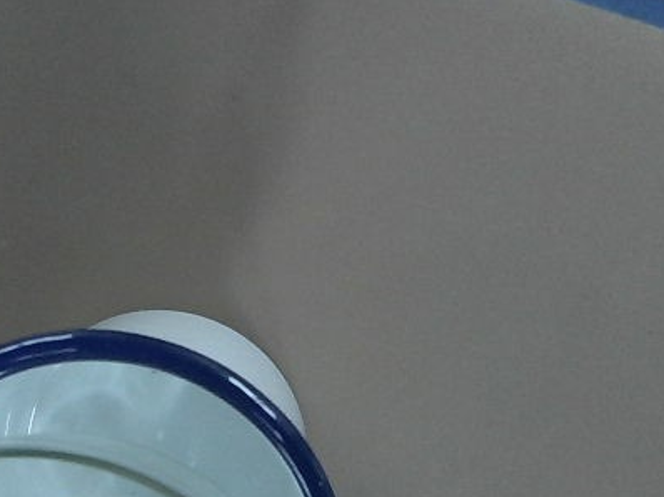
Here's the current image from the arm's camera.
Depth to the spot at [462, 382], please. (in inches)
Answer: 10.3 inches
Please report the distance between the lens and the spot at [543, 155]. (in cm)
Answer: 26.1 centimetres
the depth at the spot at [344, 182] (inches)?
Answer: 10.1 inches
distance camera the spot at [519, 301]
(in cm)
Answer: 26.3 centimetres
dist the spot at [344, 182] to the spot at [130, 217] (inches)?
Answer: 2.8 inches
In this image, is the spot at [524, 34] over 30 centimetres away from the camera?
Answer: no
